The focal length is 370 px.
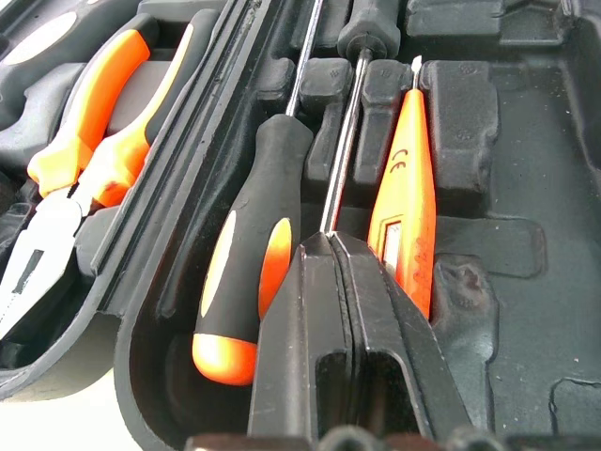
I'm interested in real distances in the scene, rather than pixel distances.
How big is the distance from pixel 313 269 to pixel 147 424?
0.048m

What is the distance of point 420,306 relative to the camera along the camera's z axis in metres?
0.088

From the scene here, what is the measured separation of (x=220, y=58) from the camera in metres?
0.140

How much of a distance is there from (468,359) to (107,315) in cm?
8.7

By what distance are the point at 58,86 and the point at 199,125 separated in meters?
0.076

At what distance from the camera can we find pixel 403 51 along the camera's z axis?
151mm

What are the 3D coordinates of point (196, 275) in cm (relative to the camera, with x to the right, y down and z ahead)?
(-3.0, 1.4, 10.6)

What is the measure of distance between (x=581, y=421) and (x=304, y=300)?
0.250 ft

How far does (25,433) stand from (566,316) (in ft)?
0.505

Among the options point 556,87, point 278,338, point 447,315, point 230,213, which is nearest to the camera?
point 278,338

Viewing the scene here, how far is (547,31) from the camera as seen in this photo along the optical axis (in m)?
0.137

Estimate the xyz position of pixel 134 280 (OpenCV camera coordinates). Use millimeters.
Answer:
(-44, 14, 98)

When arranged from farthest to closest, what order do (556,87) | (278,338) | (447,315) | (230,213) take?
(556,87) > (230,213) > (447,315) > (278,338)

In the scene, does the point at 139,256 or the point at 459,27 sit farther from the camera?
the point at 459,27

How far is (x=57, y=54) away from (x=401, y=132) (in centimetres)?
15.4

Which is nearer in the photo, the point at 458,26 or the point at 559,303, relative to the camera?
the point at 559,303

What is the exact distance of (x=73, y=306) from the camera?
108mm

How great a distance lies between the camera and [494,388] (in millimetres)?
93

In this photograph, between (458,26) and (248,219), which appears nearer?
(248,219)

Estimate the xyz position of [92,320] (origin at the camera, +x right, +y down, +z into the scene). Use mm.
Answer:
(-52, 24, 93)

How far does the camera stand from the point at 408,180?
0.345ft

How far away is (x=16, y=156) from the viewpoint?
0.458 feet

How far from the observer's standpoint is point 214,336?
0.293 ft
